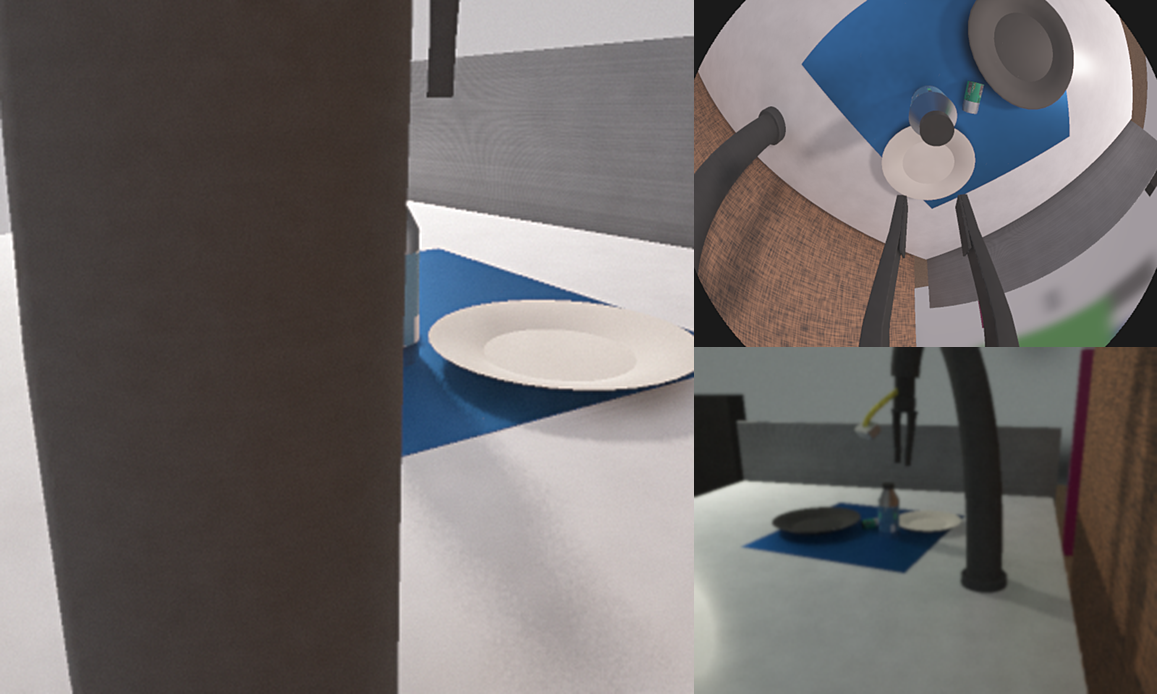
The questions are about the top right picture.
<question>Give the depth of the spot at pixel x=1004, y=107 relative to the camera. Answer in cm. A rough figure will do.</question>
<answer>Roughly 24 centimeters from the viewpoint.</answer>
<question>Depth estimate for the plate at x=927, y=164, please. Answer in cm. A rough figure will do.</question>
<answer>Close to 31 centimeters.</answer>
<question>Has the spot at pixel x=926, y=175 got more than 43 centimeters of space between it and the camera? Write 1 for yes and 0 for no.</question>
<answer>0</answer>
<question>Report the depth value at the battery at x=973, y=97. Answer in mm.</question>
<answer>Estimated at 208 millimeters.</answer>
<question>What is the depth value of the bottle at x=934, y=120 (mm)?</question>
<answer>123 millimeters, roughly.</answer>
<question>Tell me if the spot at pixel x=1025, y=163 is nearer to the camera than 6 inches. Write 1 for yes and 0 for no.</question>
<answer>0</answer>
